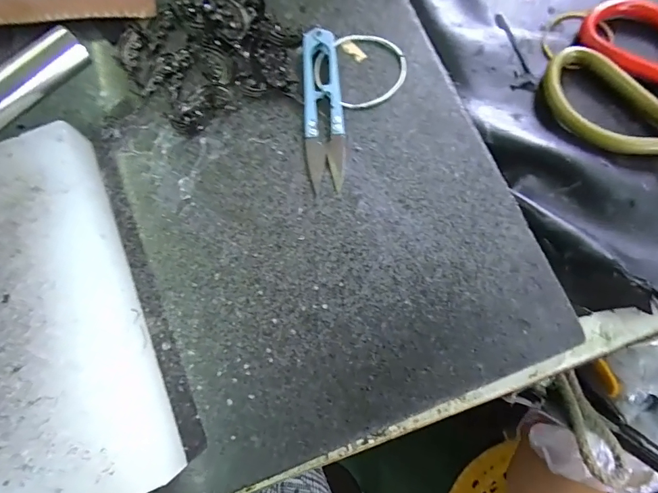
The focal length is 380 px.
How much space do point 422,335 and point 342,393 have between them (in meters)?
0.052

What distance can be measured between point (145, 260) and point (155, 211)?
30mm

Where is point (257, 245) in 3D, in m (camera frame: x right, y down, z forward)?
(-0.041, -0.001, 0.217)

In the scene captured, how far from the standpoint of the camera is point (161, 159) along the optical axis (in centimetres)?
23.0

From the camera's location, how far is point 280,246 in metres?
0.217

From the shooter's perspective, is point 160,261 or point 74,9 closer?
point 160,261

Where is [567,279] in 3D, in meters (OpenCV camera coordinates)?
(0.138, 0.019, 0.218)

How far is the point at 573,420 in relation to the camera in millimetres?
261

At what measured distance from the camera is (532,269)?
0.209m

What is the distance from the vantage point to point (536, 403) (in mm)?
245

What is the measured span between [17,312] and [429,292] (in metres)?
0.210

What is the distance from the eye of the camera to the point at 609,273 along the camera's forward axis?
8.00 inches

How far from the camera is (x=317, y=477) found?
1.311ft

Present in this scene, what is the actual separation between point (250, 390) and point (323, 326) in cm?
5.1

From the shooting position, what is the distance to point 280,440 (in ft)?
0.642

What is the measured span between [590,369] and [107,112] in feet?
1.278

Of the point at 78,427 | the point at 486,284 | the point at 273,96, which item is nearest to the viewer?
the point at 78,427

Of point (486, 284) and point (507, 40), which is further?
point (507, 40)

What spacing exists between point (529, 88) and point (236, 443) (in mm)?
282

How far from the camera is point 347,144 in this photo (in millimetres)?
226

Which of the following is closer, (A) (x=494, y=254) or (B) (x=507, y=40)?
(A) (x=494, y=254)

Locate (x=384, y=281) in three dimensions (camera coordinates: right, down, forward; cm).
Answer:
(3.1, 2.0, 21.1)

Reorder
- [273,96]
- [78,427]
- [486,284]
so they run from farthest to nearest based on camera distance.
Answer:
[273,96]
[486,284]
[78,427]
